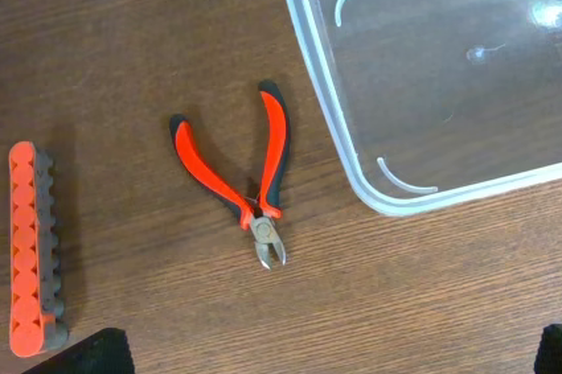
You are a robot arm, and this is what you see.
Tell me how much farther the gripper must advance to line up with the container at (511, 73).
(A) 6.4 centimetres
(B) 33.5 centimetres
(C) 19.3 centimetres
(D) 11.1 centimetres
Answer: C
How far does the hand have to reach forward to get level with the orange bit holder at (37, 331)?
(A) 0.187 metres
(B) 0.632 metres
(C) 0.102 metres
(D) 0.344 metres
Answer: C
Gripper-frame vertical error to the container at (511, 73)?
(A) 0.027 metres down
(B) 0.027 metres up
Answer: B
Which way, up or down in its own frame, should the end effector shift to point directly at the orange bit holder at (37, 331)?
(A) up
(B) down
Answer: B
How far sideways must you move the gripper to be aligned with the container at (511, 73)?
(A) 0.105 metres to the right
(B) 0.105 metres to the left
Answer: A
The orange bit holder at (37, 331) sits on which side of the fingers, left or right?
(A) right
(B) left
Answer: B
